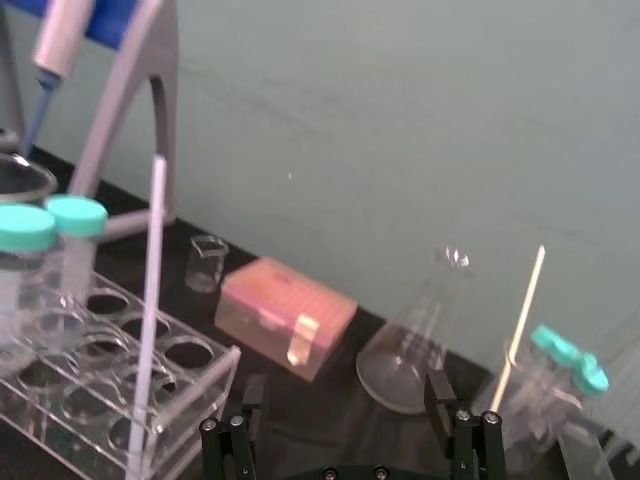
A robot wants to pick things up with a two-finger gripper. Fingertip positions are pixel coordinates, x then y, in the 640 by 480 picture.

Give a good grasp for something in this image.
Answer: [[176, 261], [231, 273]]

